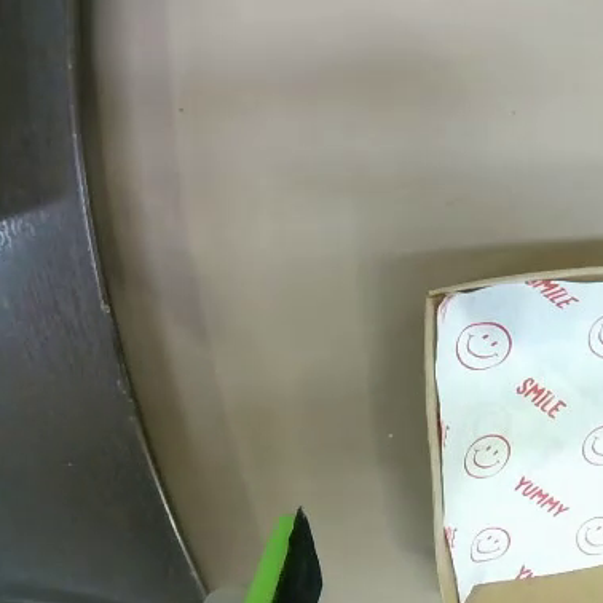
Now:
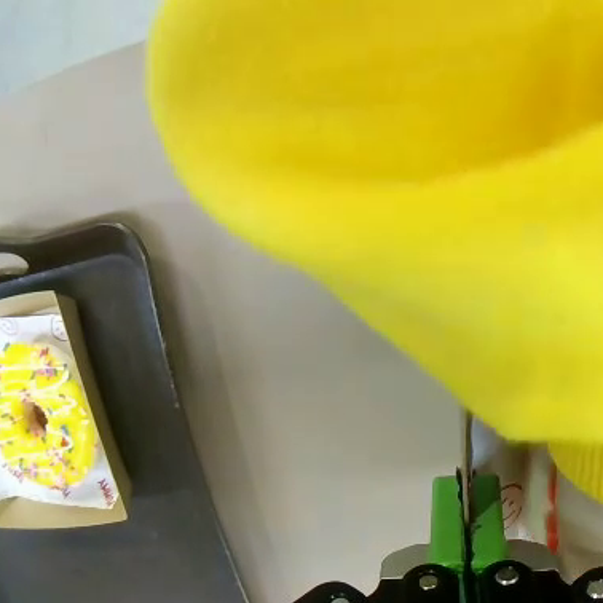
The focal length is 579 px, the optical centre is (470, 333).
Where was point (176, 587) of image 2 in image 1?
[38, 407]
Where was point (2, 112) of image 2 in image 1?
out of view
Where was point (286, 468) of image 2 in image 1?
[251, 141]
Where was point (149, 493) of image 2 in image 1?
[6, 212]
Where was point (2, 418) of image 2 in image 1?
out of view
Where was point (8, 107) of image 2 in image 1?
out of view
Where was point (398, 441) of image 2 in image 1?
[480, 93]
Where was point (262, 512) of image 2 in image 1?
[193, 241]
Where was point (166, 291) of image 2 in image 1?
out of view
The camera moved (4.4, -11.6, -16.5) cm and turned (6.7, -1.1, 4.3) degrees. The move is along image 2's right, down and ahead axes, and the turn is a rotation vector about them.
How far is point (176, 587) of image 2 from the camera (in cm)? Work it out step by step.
In image 1: (38, 407)
Lens distortion: too large to triangulate
Depth by eye ≈ 34.5 cm
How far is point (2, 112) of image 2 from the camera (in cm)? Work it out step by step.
In image 1: out of view, so can't triangulate
Depth by eye ≈ 26.8 cm
